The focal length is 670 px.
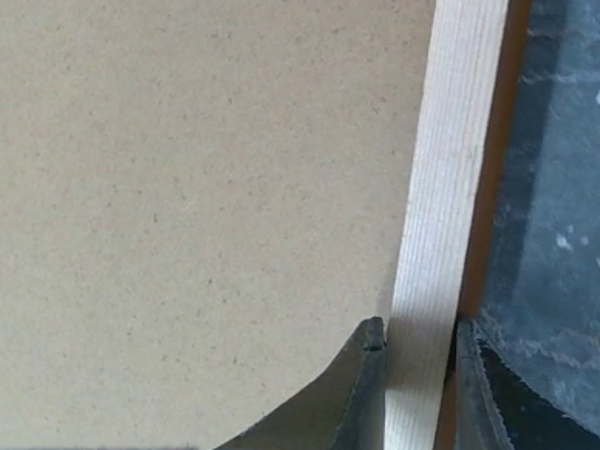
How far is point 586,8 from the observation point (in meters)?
0.135

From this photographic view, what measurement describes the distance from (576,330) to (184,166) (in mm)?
109

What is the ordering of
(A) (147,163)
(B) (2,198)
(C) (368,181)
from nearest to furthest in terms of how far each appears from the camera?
1. (C) (368,181)
2. (A) (147,163)
3. (B) (2,198)

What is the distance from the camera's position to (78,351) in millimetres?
211

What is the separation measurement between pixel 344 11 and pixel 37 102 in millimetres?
97

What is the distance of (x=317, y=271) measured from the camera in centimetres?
17.1

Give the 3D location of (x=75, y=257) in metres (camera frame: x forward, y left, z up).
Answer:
(0.208, 0.063, -0.010)

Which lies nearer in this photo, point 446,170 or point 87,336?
point 446,170

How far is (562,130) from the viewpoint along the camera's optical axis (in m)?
0.140

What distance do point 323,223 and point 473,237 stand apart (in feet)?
0.133

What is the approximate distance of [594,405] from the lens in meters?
0.142

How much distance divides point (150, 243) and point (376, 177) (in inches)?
2.74

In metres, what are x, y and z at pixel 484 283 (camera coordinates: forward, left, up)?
(0.153, -0.044, -0.014)

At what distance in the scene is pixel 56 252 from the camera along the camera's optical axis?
211 mm

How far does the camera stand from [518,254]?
0.486 feet

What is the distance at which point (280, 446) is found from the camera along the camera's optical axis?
0.079 metres

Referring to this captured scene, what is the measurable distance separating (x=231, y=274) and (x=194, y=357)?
2.7 centimetres

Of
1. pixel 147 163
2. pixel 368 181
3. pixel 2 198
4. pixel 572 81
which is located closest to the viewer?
pixel 572 81

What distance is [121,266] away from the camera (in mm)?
200

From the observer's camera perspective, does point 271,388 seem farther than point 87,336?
No

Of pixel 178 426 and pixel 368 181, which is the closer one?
pixel 368 181

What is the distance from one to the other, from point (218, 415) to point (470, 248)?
89mm

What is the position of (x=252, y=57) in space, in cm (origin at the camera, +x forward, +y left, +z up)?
(17.4, 1.1, 4.1)
